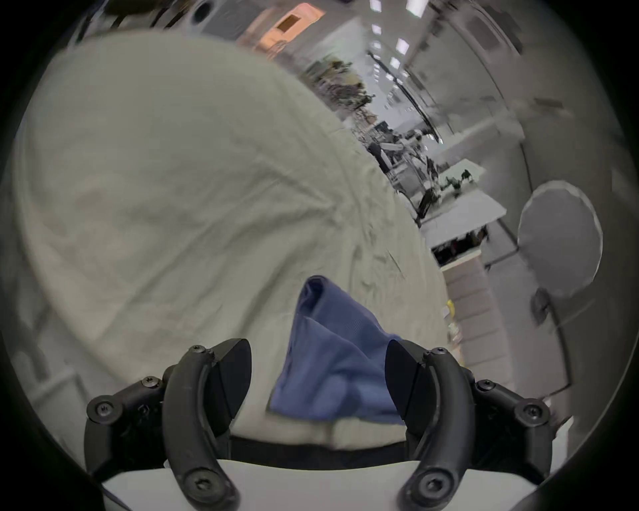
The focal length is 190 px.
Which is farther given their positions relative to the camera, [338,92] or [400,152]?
[338,92]

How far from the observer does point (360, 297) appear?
25.3cm

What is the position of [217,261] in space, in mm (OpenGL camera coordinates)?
(-78, -4, -131)

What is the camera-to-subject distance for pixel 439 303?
0.794m

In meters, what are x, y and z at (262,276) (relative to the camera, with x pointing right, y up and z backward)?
(-0.048, -0.017, -0.156)

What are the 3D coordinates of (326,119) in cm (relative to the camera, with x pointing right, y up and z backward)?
(2.4, 50.5, -58.1)

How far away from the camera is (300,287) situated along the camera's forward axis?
0.181m

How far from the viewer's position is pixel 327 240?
24.6 centimetres

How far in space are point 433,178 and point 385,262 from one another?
2.801 m

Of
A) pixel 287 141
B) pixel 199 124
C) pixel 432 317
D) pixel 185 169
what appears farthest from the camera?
pixel 432 317

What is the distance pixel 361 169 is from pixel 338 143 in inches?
4.65

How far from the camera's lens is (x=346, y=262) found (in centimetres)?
26.0

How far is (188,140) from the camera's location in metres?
0.144

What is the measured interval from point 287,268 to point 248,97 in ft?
1.130

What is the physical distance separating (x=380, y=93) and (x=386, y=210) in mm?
7076

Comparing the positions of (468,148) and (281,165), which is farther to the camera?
(468,148)

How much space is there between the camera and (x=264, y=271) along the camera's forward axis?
6.26 inches

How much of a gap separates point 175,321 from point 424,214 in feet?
11.106

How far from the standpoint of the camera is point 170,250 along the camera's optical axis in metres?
0.105

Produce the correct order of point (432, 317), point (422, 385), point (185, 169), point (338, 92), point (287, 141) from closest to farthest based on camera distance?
1. point (422, 385)
2. point (185, 169)
3. point (287, 141)
4. point (432, 317)
5. point (338, 92)

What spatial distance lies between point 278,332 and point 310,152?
1.058 ft

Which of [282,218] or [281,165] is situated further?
[281,165]

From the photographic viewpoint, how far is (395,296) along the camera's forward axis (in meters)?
0.356
